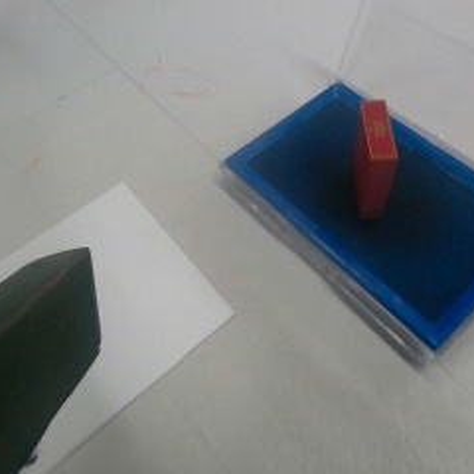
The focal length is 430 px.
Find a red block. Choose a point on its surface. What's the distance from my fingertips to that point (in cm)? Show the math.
Where the fingertips would meet: at (303, 269), depth ≈ 11.2 cm
Red block: at (376, 153), depth ≈ 16.0 cm
Forward = object depth - fingertip depth = 16.0 - 11.2 = 4.8 cm
Right of the fingertips ≈ 3.1 cm
Down from the fingertips ≈ -4.0 cm
Distance = √(forward² + right² + down²) = √(4.8² + 3.1² + (-4.0)²) = 7.0 cm
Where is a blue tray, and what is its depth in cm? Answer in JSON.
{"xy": [425, 259], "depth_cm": 18.3}
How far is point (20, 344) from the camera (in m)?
0.07
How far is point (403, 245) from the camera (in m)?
0.19
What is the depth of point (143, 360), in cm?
18.6
